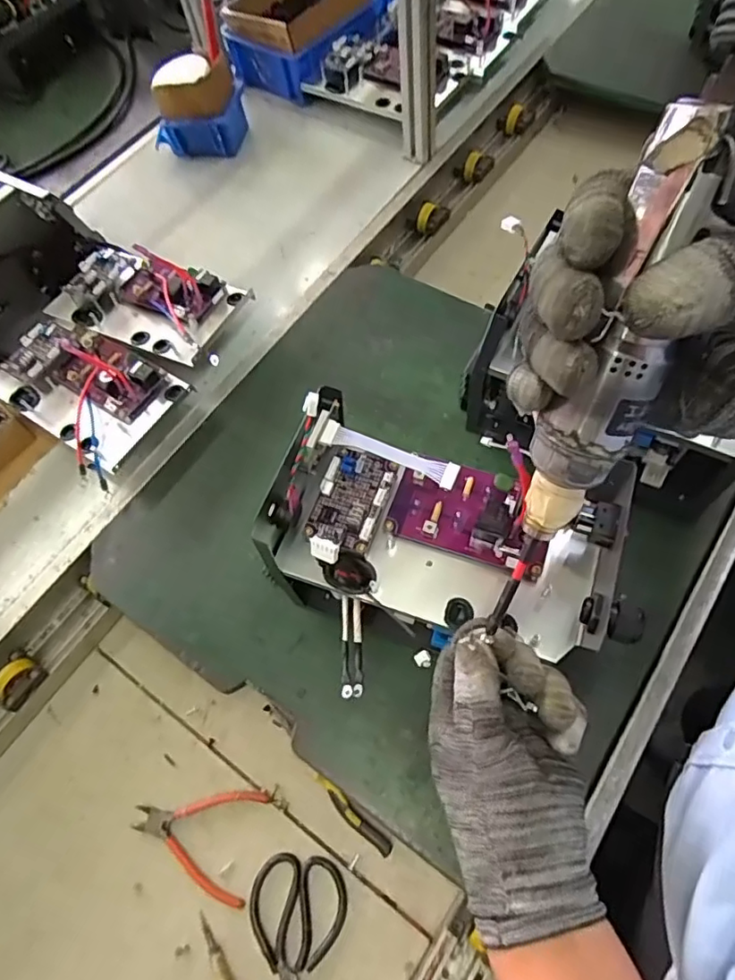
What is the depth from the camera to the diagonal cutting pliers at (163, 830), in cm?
60.9
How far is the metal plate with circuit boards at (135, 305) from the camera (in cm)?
79.1
